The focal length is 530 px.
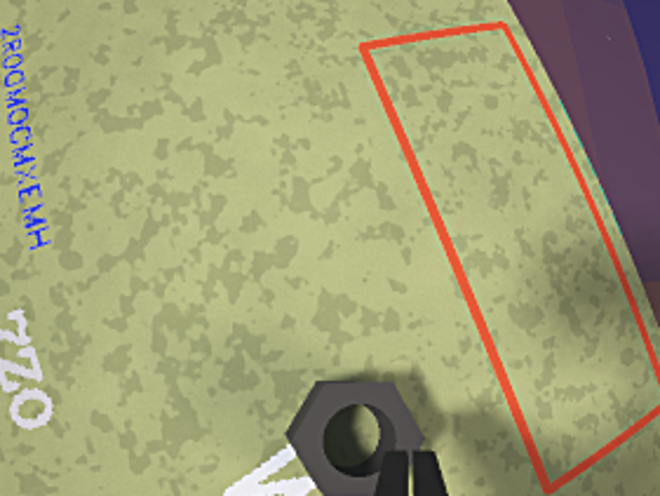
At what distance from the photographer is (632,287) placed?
0.183m

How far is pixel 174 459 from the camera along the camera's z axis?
141mm

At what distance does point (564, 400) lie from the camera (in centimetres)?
16.7

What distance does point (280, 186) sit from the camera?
166 millimetres

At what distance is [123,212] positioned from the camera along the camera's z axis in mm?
155

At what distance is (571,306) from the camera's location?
0.176 metres

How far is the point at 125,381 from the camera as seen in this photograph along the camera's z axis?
14.4 cm

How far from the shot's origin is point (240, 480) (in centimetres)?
14.3
